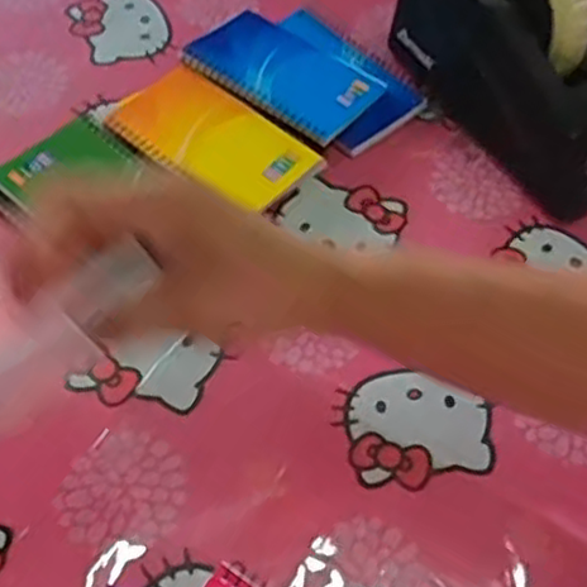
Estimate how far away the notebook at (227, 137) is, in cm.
57.1
